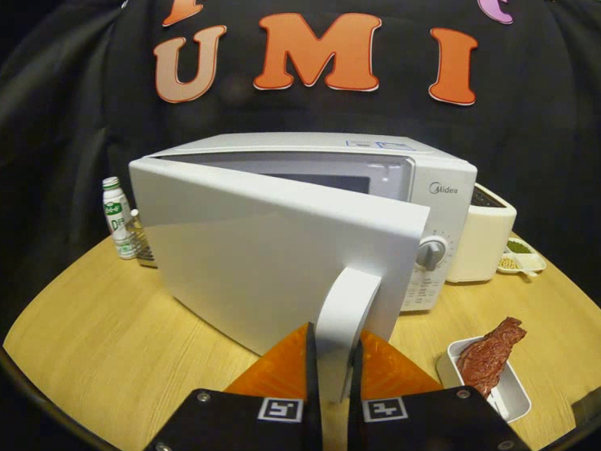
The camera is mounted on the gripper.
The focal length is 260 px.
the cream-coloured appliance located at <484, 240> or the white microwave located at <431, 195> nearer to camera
white microwave
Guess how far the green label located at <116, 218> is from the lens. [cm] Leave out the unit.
45.4
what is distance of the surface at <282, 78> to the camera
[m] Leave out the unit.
0.628
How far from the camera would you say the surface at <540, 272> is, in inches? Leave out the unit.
15.1
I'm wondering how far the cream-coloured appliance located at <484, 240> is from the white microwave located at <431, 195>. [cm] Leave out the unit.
19.9
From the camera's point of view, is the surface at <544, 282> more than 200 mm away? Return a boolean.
True
